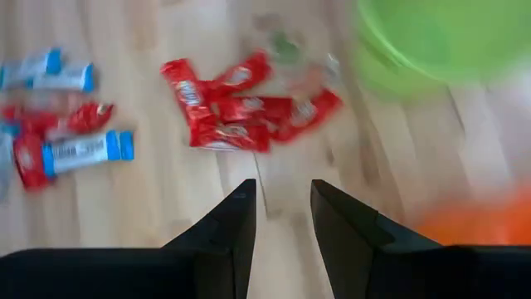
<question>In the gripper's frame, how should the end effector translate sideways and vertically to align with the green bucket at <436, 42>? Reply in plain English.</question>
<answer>Aligning the claw with the green bucket at <436, 42> in gripper coordinates takes 178 mm right and 61 mm up.</answer>
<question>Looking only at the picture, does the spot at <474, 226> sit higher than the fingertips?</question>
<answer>No.</answer>
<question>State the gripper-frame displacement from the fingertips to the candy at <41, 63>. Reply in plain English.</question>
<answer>Roughly 282 mm left, 38 mm up and 246 mm forward.</answer>
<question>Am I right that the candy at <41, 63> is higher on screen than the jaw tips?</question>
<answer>Yes.</answer>
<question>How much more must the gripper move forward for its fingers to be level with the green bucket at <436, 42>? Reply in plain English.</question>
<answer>Close to 221 mm.</answer>
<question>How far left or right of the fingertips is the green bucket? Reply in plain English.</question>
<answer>For the green bucket: 178 mm right.</answer>
